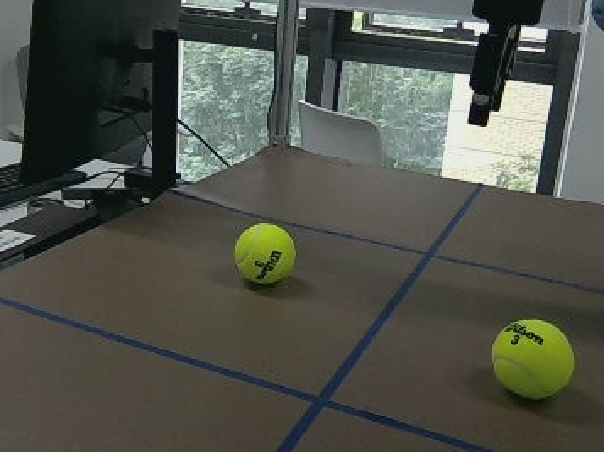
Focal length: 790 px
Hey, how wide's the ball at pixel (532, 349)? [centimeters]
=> 6.8
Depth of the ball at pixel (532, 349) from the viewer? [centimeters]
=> 66.7
